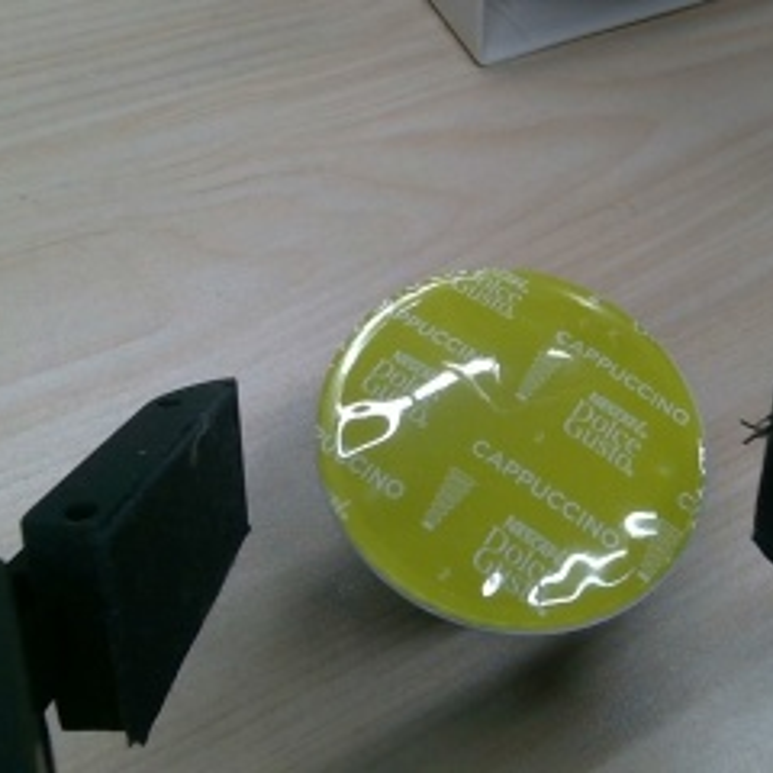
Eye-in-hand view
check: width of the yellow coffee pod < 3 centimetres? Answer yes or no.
no
